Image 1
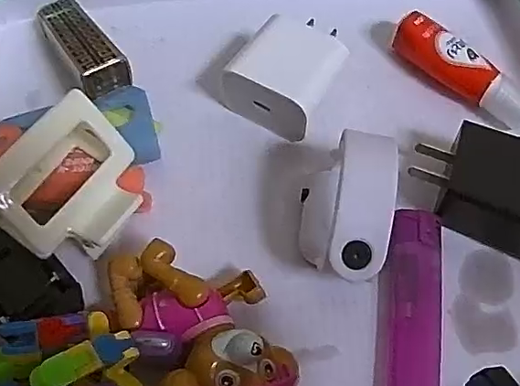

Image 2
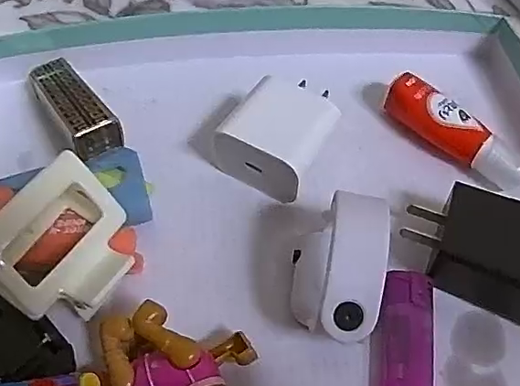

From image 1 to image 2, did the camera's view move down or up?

Up.

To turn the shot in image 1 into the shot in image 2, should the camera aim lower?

No.

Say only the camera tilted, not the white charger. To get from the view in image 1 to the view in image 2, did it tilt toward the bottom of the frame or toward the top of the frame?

Toward the top of the frame.

